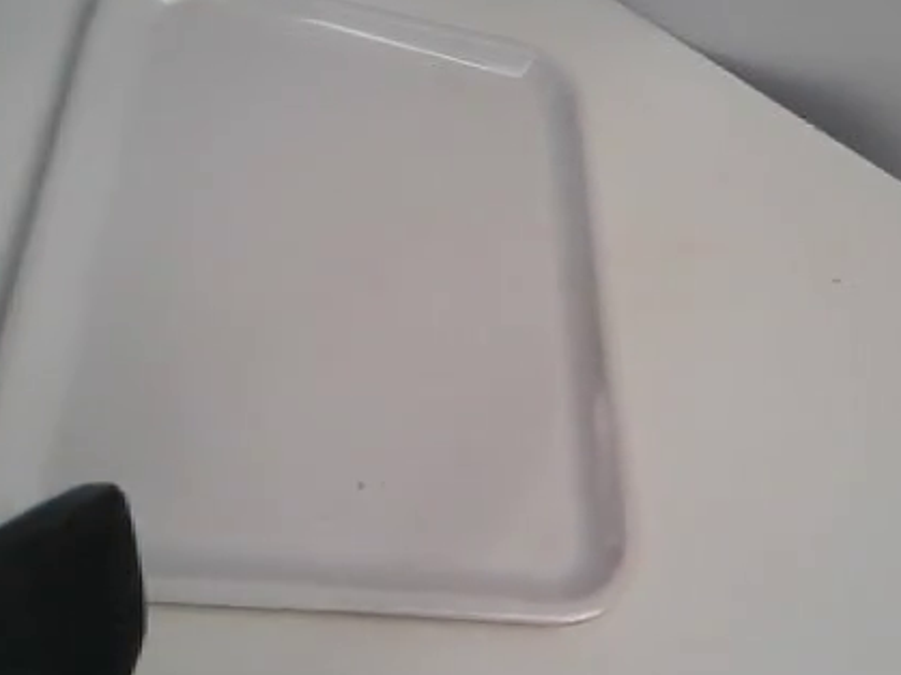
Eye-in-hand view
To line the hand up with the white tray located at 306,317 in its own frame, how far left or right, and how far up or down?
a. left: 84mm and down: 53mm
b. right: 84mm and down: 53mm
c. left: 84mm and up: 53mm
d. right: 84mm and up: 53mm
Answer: a
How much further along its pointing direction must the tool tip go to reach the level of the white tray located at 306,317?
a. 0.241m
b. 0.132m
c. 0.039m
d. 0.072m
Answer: a
